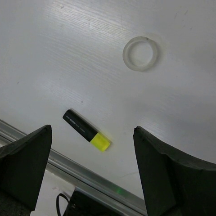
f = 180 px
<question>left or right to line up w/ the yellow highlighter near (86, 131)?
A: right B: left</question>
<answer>B</answer>
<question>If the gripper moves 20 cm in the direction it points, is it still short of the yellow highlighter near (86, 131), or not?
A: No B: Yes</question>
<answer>A</answer>
